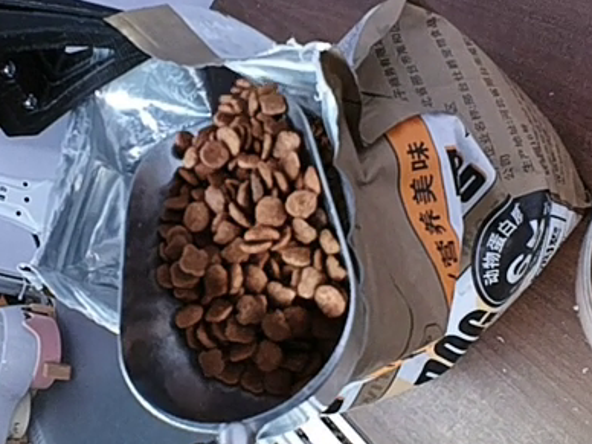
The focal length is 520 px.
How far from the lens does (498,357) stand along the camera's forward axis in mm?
360

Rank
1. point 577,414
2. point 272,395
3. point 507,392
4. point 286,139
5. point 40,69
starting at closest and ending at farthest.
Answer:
point 272,395, point 286,139, point 40,69, point 577,414, point 507,392

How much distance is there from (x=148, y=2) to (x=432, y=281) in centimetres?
69.4

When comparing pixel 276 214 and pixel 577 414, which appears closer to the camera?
pixel 276 214

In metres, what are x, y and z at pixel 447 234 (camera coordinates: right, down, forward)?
(0.054, 0.005, 0.181)

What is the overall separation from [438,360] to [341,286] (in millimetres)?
145

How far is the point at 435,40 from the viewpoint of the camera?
9.47 inches

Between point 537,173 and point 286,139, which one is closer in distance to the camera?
point 286,139

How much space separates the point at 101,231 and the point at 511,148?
193 mm

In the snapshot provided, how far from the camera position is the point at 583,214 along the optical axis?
0.330 metres

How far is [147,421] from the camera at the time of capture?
0.587 metres

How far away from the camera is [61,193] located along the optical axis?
20.9 cm

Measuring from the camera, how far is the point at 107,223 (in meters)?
0.219

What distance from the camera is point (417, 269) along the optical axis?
0.563ft

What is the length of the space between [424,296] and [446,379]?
0.242 meters

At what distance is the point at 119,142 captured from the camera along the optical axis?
0.754 ft

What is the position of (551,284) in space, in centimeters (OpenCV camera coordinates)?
(18.7, 4.7, 34.8)
